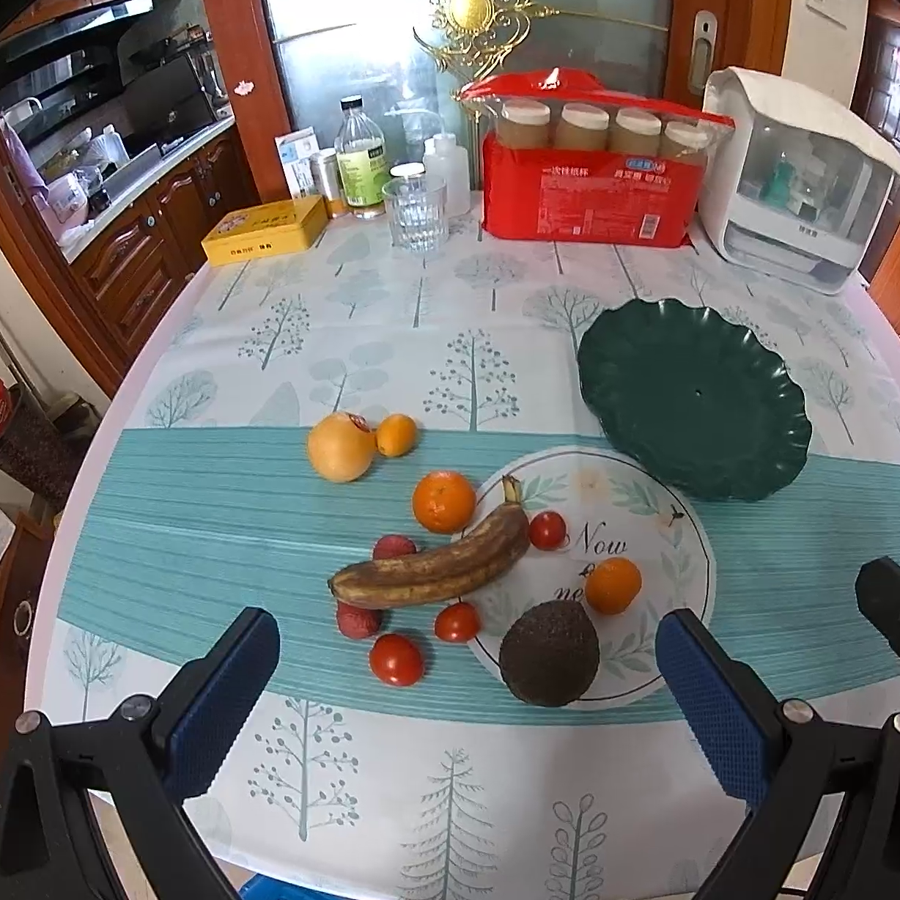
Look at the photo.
Operator: Nudge the dark avocado a little rightward in the picture: are the pale grapefruit and the dark avocado then further apart or closer together?
Robot: further apart
Operator: Suppose the dark avocado is moved to where the pale grapefruit now sits. Which way does it go in the image, left or right?
Robot: left
